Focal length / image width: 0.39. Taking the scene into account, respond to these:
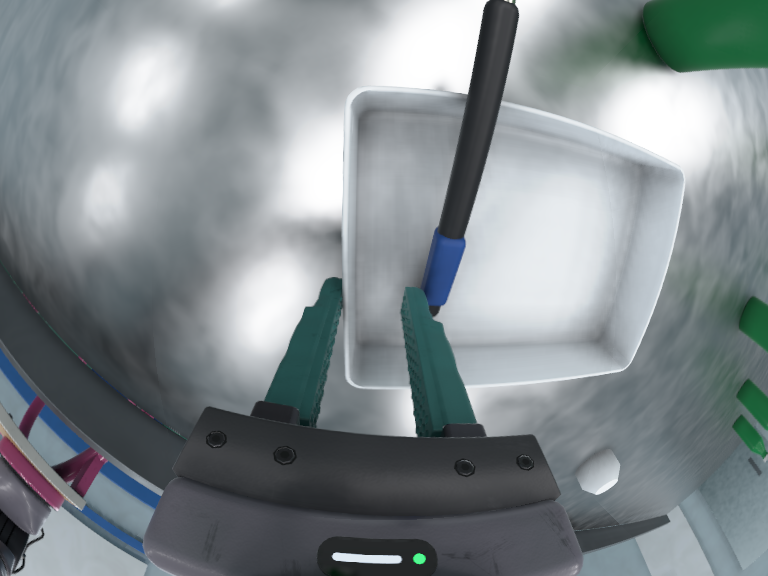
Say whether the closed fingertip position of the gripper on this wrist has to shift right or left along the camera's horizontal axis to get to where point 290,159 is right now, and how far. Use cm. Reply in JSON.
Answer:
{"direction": "left", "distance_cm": 5.1}

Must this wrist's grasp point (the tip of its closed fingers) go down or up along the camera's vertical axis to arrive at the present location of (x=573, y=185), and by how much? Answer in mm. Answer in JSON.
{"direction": "up", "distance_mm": 74}

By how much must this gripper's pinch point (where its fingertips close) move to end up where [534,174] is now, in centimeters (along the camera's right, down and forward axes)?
(10.3, -7.7, -0.5)

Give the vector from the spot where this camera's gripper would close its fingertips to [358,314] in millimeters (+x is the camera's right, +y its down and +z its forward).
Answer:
(-11, 14, 32)

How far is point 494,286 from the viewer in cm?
19.5

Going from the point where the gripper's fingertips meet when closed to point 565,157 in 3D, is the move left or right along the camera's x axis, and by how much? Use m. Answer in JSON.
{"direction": "right", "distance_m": 0.127}

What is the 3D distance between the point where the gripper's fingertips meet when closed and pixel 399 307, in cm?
3.7

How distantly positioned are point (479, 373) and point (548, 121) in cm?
15.5

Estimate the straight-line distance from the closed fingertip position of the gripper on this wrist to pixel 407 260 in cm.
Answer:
3.5

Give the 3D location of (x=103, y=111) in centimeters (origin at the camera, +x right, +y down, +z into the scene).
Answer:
(-22.7, -14.3, 13.0)

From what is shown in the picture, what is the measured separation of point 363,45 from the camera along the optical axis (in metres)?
0.134

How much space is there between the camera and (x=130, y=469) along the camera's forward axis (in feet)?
0.636

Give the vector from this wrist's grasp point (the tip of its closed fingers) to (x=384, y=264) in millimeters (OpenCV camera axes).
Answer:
(6, -19, 19)

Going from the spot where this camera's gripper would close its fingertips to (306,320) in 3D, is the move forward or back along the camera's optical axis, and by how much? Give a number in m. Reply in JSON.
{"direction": "back", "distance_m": 0.051}

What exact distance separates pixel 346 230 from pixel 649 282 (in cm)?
21.6

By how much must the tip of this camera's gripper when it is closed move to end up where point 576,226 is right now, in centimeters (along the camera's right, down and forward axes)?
(14.3, -4.8, 0.9)

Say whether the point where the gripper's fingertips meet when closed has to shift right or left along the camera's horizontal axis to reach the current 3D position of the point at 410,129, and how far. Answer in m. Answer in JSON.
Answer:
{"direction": "right", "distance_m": 0.021}

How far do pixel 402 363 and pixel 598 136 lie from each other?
18.3 centimetres

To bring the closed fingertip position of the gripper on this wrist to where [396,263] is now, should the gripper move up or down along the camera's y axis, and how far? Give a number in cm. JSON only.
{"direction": "up", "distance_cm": 2.0}

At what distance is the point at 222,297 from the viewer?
0.650ft
